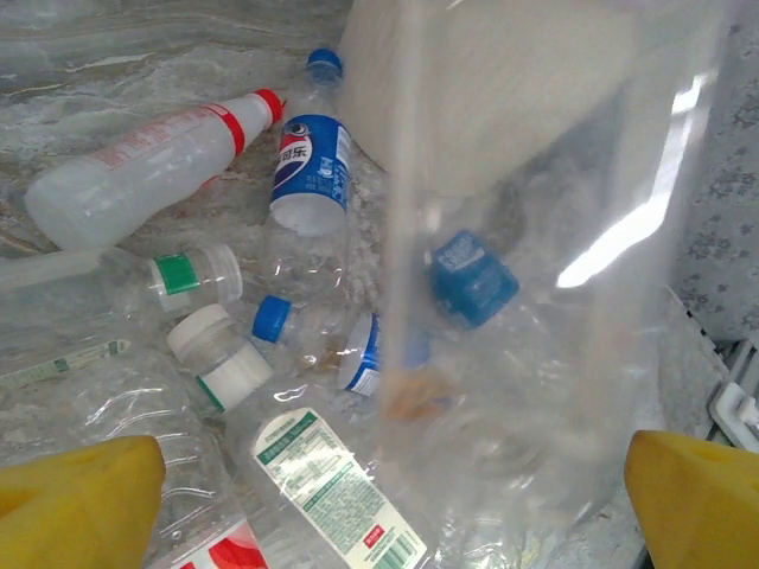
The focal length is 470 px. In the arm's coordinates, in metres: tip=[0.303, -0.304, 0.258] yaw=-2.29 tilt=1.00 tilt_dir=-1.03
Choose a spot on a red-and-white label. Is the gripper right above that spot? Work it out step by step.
Red-and-white label: at (235, 550)
Spot straight below the gripper: (239, 501)
Gap right in the image ≈ 0.000 m
Gap up in the image ≈ -0.023 m
Image right, in the arm's axes = (cos(yaw), sin(yaw)) = (cos(-2.29), sin(-2.29)) = (-0.659, -0.752)
Image up, in the arm's axes = (-sin(yaw), cos(yaw)) = (0.752, -0.659)
Move = gap right · image right + gap up · image up = 0.000 · (-0.659, -0.752) + (-0.023) · (0.752, -0.659) = (-0.017, 0.015) m
New position = tip + move = (0.303, -0.304) + (-0.017, 0.015) = (0.286, -0.289) m
Distance to move = √((-0.017)² + 0.015²) = 0.023 m
Lined up (within 0.02 m)? 0.023 ≥ 0.02, so no
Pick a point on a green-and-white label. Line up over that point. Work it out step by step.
Green-and-white label: at (299, 451)
Spot straight below the gripper: (239, 501)
Gap right in the image ≈ 0.029 m
Gap up in the image ≈ 0.027 m
Image right, in the arm's axes = (cos(yaw), sin(yaw)) = (cos(-2.29), sin(-2.29)) = (-0.659, -0.752)
Image up, in the arm's axes = (-sin(yaw), cos(yaw)) = (0.752, -0.659)
Move = gap right · image right + gap up · image up = 0.029 · (-0.659, -0.752) + 0.027 · (0.752, -0.659) = (0.001, -0.040) m
New position = tip + move = (0.303, -0.304) + (0.001, -0.040) = (0.304, -0.344) m
Distance to move = √(0.001² + (-0.040)²) = 0.040 m
Lined up to begin with (within 0.02 m)? 0.040 ≥ 0.02, so no
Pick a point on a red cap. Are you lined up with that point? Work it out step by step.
Red cap: at (269, 97)
Spot straight below the gripper: (239, 501)
Gap right in the image ≈ -0.019 m, ignoring height (the point only appears right of the landing spot because of the viewpoint)
Gap up in the image ≈ 0.307 m
Image right, in the arm's axes = (cos(yaw), sin(yaw)) = (cos(-2.29), sin(-2.29)) = (-0.659, -0.752)
Image up, in the arm's axes = (-sin(yaw), cos(yaw)) = (0.752, -0.659)
Move = gap right · image right + gap up · image up = -0.019 · (-0.659, -0.752) + 0.307 · (0.752, -0.659) = (0.243, -0.188) m
New position = tip + move = (0.303, -0.304) + (0.243, -0.188) = (0.546, -0.492) m
Distance to move = √(0.243² + (-0.188)²) = 0.307 m
Lined up (within 0.02 m)? 0.307 ≥ 0.02, so no
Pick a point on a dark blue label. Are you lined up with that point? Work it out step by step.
Dark blue label: at (314, 145)
Spot straight below the gripper: (239, 501)
Gap right in the image ≈ 0.018 m
Gap up in the image ≈ 0.245 m
Image right, in the arm's axes = (cos(yaw), sin(yaw)) = (cos(-2.29), sin(-2.29)) = (-0.659, -0.752)
Image up, in the arm's axes = (-sin(yaw), cos(yaw)) = (0.752, -0.659)
Move = gap right · image right + gap up · image up = 0.018 · (-0.659, -0.752) + 0.245 · (0.752, -0.659) = (0.172, -0.175) m
New position = tip + move = (0.303, -0.304) + (0.172, -0.175) = (0.475, -0.479) m
Distance to move = √(0.172² + (-0.175)²) = 0.245 m
Lined up (within 0.02 m)? 0.245 ≥ 0.02, so no
